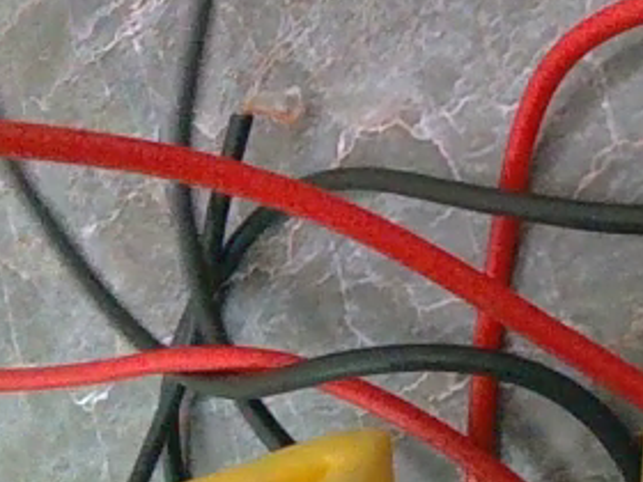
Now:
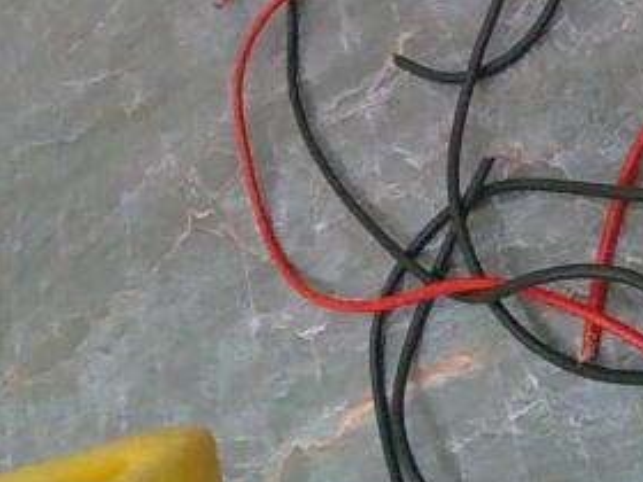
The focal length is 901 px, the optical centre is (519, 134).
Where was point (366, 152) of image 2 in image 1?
[138, 111]
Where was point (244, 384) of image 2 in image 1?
[17, 469]
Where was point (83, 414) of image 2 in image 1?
out of view
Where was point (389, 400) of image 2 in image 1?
out of view
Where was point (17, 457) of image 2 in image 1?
out of view
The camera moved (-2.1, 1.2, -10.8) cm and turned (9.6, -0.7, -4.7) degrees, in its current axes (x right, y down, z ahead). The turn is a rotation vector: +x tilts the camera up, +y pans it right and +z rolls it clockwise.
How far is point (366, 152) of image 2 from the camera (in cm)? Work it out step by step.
In image 1: (138, 111)
Lens distortion: small
With the camera's turn undone = (138, 111) rotated by (-9.6, 0.7, 4.7) degrees = (145, 231)
Disparity in x = 145 - 366 = -221 px
Pixels from centre = 145 - 519 = -374 px
Depth = (focal length * move right - pixels from centre * move ahead) / disparity = (901 * (-2.1) - (-374) * (-10.8)) / (-221) = (-1892.1 - 4039.2) / (-221) = -5931.3 / (-221) = 26.8 cm
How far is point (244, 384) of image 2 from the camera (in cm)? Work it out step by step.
In image 1: (17, 469)
Lens distortion: small
With the camera's turn undone = (17, 469) rotated by (-9.6, 0.7, 4.7) degrees = (-41, 604)
Disparity in x = -41 - 244 = -285 px
Pixels from centre = -41 - 519 = -560 px
Depth = (focal length * move right - pixels from centre * move ahead) / disparity = (901 * (-2.1) - (-560) * (-10.8)) / (-285) = (-1892.1 - 6048) / (-285) = -7940.1 / (-285) = 27.9 cm
